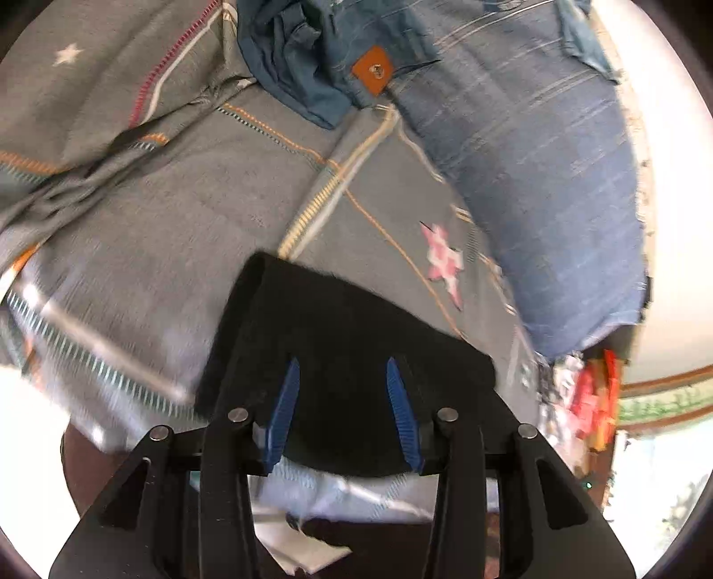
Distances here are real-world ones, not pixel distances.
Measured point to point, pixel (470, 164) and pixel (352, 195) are 0.295 meters apart.
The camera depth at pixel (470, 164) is 0.395 meters.
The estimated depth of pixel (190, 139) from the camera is 0.148 meters.
